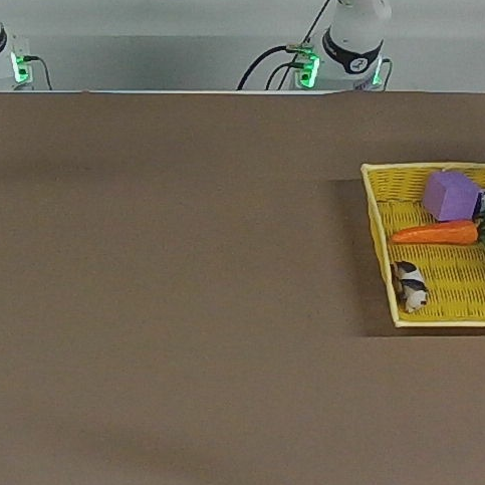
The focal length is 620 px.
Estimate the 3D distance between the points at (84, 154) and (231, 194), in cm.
28.3
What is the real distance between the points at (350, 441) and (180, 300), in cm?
31.4
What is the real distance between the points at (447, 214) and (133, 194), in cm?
52.9
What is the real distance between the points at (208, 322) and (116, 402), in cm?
18.4
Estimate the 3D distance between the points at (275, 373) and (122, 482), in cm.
26.8
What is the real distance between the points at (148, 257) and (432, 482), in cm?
51.3
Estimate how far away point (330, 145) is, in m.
1.174
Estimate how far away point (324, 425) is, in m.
0.861
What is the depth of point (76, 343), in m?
0.929
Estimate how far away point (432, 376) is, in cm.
90.3
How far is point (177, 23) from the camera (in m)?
1.877
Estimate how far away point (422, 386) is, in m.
0.895
